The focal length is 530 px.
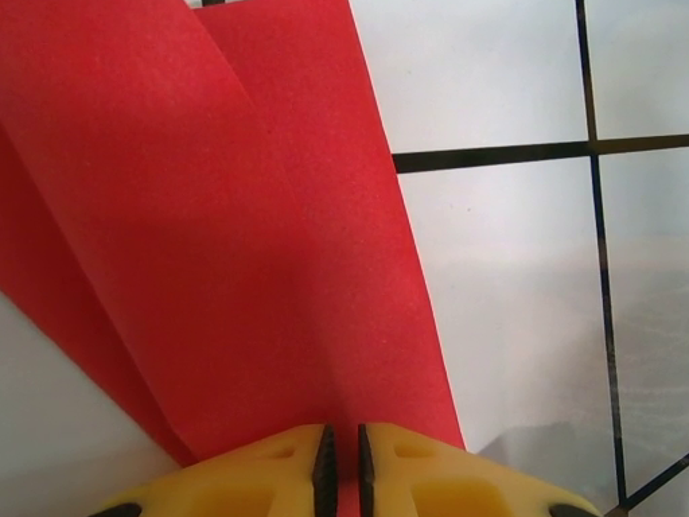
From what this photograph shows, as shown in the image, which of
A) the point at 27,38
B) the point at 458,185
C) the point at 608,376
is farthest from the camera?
the point at 608,376

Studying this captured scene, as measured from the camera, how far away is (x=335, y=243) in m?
0.090

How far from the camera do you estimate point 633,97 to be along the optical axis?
0.151m

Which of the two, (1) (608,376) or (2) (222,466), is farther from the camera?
(1) (608,376)

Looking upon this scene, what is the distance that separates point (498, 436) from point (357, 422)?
0.043m

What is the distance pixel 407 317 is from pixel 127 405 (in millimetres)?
50

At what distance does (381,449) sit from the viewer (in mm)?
79

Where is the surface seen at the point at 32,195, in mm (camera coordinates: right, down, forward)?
(-40, -8, 68)

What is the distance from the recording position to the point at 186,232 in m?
0.076

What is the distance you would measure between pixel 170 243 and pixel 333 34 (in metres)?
0.044

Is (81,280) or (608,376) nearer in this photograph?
(81,280)

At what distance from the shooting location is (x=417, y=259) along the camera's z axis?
102 millimetres

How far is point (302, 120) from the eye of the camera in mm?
86

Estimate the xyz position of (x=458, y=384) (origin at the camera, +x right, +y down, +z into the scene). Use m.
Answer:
(0.024, 0.027, 0.114)

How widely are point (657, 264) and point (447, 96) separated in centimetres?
9.3

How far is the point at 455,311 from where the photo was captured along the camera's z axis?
0.113 m

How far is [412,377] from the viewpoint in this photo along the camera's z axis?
0.101 m

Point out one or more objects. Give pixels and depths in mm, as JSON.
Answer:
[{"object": "creased red paper", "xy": [246, 222], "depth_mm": 81}]
